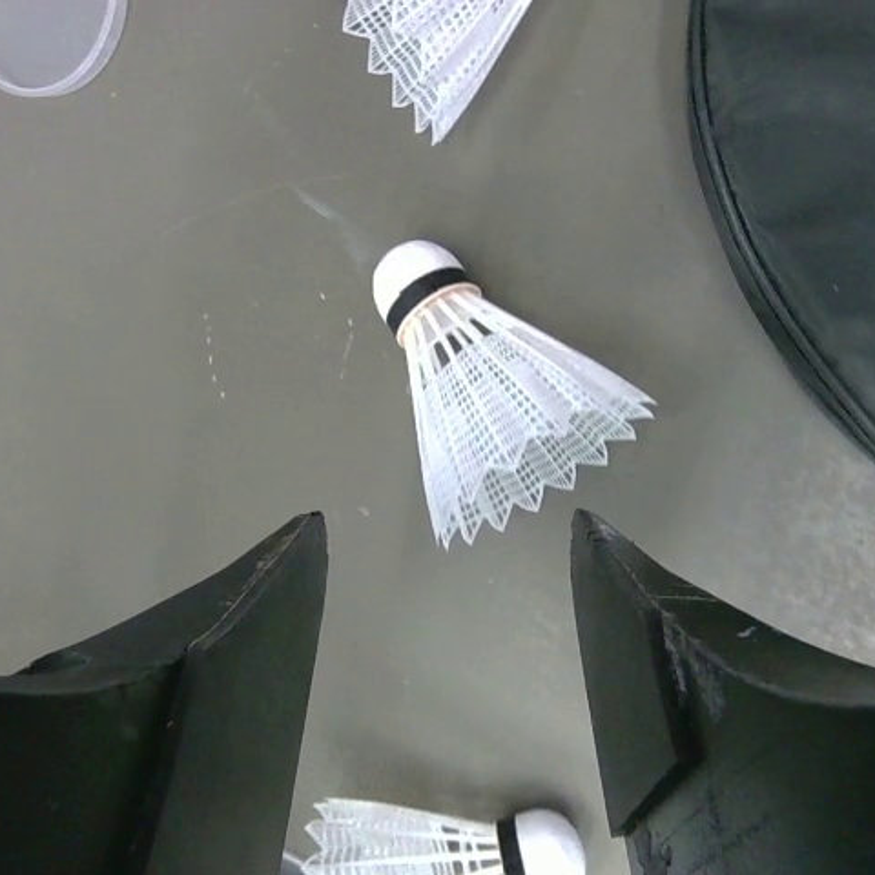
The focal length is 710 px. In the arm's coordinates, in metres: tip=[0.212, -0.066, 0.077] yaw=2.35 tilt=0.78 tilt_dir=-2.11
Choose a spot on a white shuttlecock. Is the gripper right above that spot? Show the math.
White shuttlecock: pixel (363, 837)
Going straight down, the gripper lands at: (499, 478)
Offset right in the image ≈ -0.038 m
Offset up in the image ≈ -0.108 m
Image right, in the arm's axes = (cos(yaw), sin(yaw)) = (cos(2.35), sin(2.35)) = (-0.703, 0.711)
Image up, in the arm's axes = (-sin(yaw), cos(yaw)) = (-0.711, -0.703)
Move = offset right · image right + offset up · image up = -0.038 · (-0.703, 0.711) + (-0.108) · (-0.711, -0.703) = (0.104, 0.049) m
Target = tip + move = (0.212, -0.066) + (0.104, 0.049) = (0.316, -0.017) m
Length of the move = √(0.104² + 0.049²) = 0.115 m
Lined up (within 0.02 m)? 0.115 ≥ 0.02, so no
